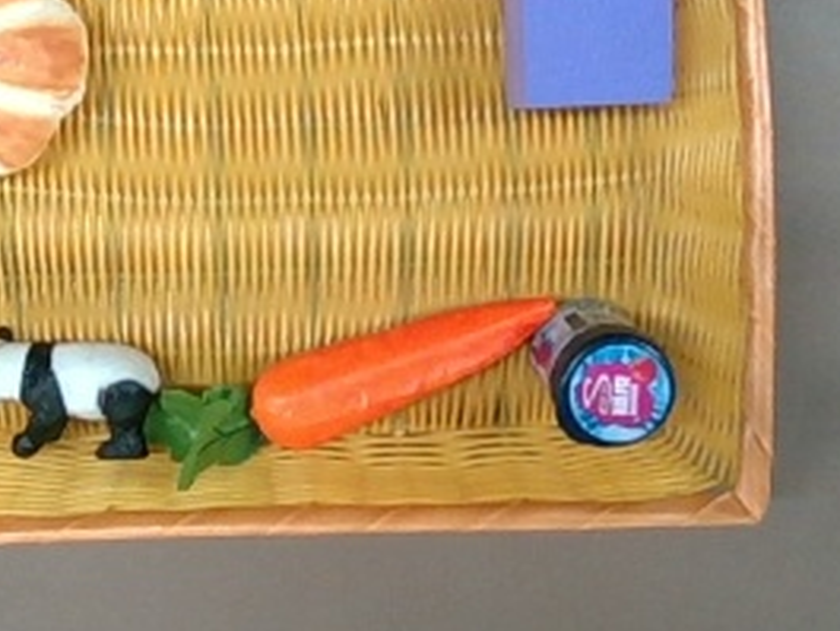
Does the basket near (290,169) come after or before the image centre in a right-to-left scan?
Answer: After
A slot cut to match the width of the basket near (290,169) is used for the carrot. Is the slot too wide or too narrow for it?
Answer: Too wide
